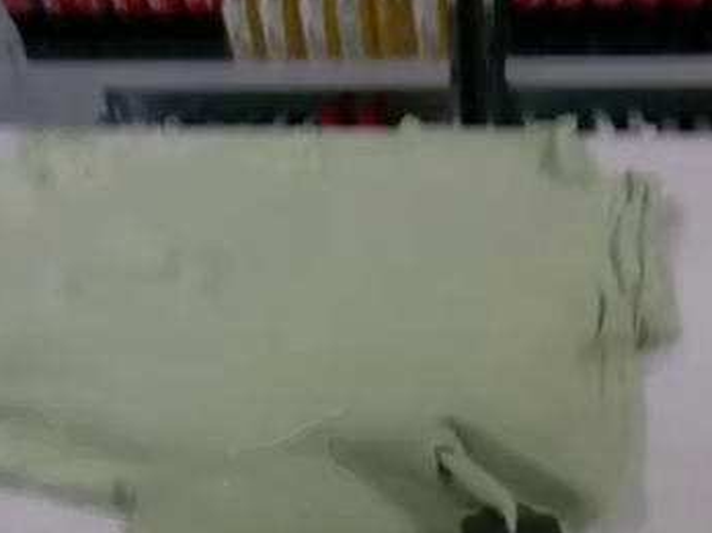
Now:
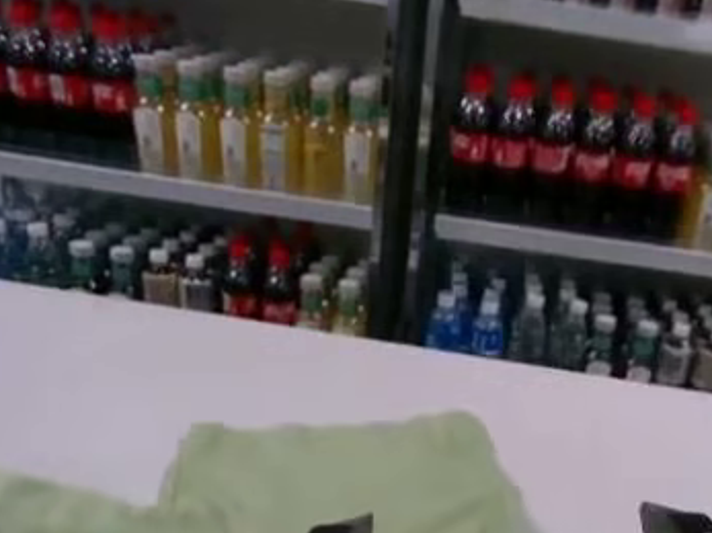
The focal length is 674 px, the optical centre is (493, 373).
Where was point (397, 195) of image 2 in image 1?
[461, 46]
